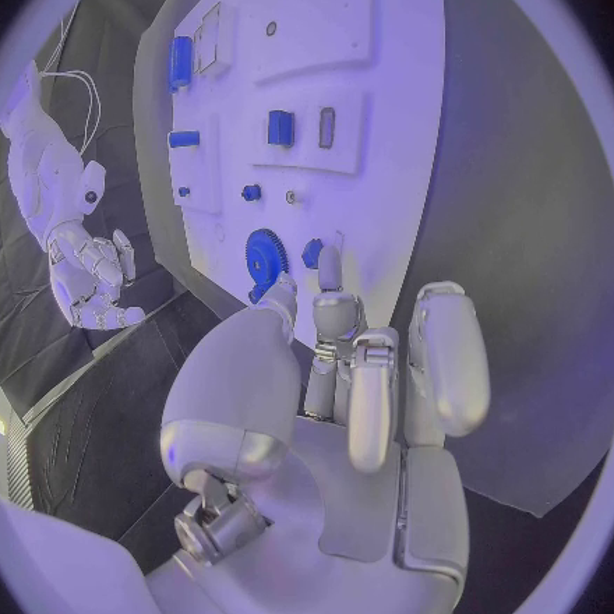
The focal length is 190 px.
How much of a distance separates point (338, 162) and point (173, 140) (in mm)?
200

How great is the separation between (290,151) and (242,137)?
7.0cm

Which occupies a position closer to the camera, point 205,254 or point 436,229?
point 436,229

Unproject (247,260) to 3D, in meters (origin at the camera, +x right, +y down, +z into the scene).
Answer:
(-0.065, -0.041, 0.199)

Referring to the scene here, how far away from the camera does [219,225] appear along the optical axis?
0.771ft

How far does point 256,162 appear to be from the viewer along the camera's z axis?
0.521ft

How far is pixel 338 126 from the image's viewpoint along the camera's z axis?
0.11m

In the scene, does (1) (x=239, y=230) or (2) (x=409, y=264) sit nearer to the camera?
(2) (x=409, y=264)

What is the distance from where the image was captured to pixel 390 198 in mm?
120

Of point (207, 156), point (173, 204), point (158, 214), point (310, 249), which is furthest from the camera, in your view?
point (158, 214)

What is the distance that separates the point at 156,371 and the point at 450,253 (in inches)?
45.40

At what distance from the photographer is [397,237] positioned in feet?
0.42

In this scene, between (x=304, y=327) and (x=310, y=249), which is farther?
(x=304, y=327)

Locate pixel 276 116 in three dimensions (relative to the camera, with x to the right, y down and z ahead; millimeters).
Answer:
(-21, -114, 113)

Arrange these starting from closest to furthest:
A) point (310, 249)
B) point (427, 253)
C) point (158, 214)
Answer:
point (427, 253), point (310, 249), point (158, 214)

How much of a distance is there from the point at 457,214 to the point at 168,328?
126.4 cm

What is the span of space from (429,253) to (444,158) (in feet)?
0.18

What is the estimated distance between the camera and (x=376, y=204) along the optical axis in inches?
4.97

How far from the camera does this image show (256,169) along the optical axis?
16.8 centimetres

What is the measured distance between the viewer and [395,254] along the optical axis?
133mm

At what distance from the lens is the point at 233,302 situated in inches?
11.53

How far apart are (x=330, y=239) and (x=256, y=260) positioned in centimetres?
8.1

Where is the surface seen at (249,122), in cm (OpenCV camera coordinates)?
(-5.5, -14.6, 14.7)
